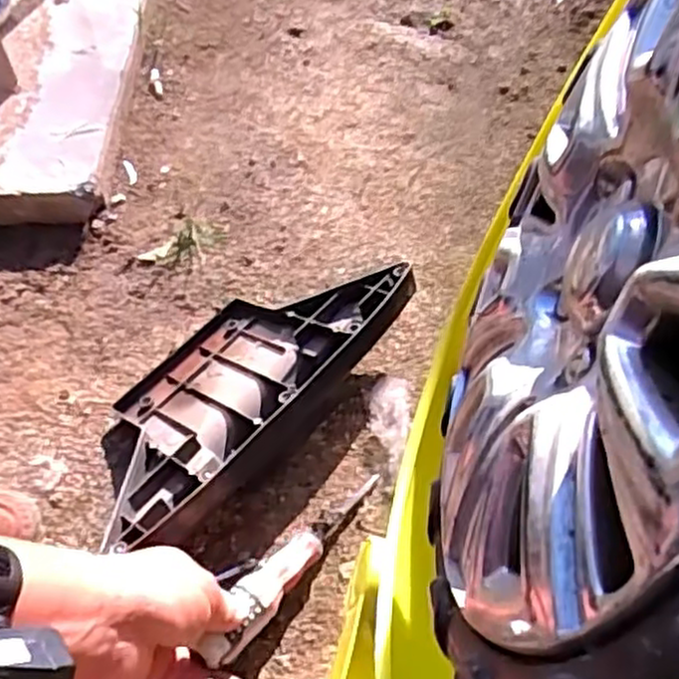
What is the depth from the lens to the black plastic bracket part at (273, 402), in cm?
62.8
